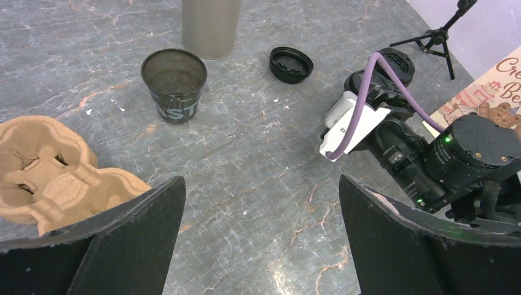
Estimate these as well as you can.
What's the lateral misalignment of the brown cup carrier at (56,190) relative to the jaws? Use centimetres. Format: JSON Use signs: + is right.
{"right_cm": -22}
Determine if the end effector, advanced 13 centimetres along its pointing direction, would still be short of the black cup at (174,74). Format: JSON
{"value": true}
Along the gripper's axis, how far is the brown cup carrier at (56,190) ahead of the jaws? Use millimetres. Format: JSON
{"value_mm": 62}
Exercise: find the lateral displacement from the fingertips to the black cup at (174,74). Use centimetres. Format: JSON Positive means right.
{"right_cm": -13}
